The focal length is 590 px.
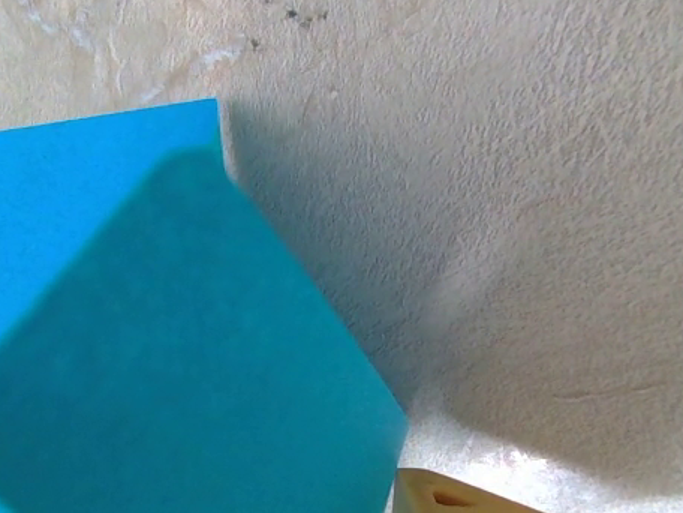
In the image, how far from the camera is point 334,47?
8.5cm

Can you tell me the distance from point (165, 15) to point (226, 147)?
0.023 meters

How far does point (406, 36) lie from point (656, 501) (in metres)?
0.076

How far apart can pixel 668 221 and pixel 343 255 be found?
0.152ft

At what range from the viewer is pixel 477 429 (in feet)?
0.319

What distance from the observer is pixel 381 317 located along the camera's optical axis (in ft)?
0.321

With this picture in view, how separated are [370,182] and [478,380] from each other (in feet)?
0.116

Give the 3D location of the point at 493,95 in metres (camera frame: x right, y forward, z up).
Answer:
(0.019, 0.077, 0.021)

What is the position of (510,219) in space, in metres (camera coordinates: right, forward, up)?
(0.023, 0.082, 0.005)

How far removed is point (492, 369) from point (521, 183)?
30 mm

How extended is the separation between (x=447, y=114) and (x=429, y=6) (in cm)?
1.4

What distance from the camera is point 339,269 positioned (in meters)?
0.098

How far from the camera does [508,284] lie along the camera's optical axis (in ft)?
0.280

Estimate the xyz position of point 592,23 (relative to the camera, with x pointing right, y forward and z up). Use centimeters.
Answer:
(2.9, 6.9, 2.7)

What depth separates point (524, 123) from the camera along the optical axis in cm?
7.7

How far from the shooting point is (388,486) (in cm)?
8.7

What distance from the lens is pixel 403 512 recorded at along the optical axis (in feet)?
0.270

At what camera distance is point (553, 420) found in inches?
3.54
